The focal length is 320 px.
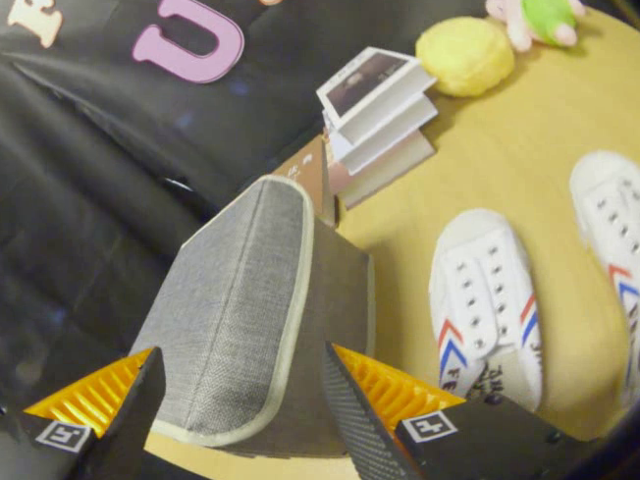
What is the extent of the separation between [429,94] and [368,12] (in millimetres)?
371

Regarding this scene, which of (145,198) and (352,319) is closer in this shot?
(352,319)

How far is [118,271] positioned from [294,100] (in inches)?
30.58

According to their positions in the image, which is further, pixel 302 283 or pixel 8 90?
pixel 8 90

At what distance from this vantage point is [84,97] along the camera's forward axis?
0.83m

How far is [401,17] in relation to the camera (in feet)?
2.00

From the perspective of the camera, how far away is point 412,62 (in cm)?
38.8

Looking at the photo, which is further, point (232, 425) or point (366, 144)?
point (366, 144)

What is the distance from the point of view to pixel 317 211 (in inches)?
19.65

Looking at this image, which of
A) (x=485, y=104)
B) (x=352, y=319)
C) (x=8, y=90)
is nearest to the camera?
(x=352, y=319)

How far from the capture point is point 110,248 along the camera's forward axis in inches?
31.72

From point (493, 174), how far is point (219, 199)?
3.210ft

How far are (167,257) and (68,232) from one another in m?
0.33

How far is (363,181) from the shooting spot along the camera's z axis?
484 mm

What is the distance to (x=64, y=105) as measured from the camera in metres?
0.81

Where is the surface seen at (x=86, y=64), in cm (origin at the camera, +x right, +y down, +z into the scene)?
(-76.5, -71.6, 73.5)

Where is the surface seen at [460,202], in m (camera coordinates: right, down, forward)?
(0.173, -0.048, 0.362)

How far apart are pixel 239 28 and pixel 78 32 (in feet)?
1.98

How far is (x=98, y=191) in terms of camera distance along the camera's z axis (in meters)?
0.86

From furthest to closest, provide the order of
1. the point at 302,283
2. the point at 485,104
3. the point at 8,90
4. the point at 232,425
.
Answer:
the point at 8,90 > the point at 485,104 > the point at 302,283 > the point at 232,425

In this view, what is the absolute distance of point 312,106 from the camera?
86.4 cm

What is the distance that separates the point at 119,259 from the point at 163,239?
0.17 meters

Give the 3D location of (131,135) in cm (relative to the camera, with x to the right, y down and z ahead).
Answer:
(-64.1, -42.2, 92.5)
